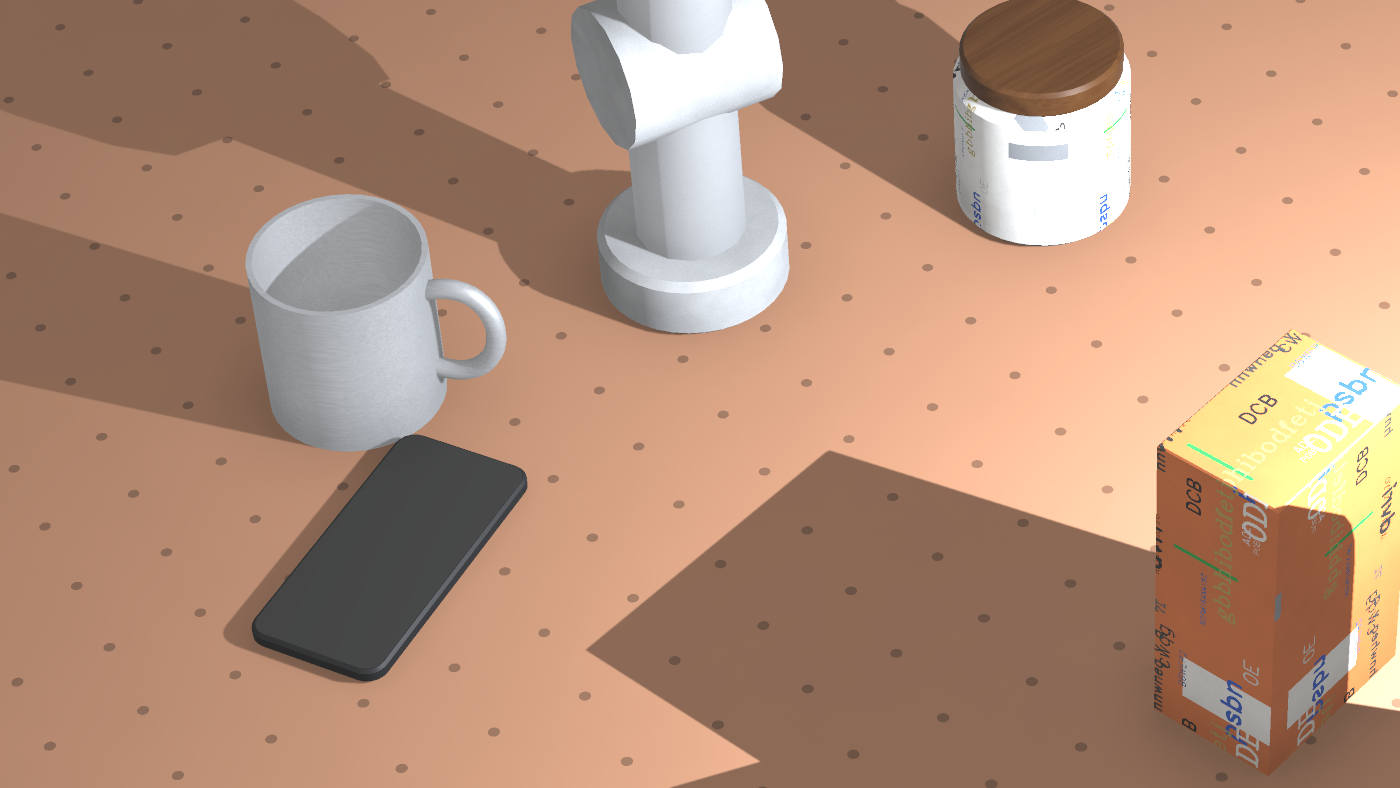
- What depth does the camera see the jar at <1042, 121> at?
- 2.15 metres
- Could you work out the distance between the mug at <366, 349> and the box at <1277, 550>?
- 0.49 metres
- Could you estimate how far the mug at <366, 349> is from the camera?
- 2.09 metres
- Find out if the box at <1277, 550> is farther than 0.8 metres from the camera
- yes
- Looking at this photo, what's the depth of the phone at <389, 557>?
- 2.07 metres
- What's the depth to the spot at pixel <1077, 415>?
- 2.12 metres
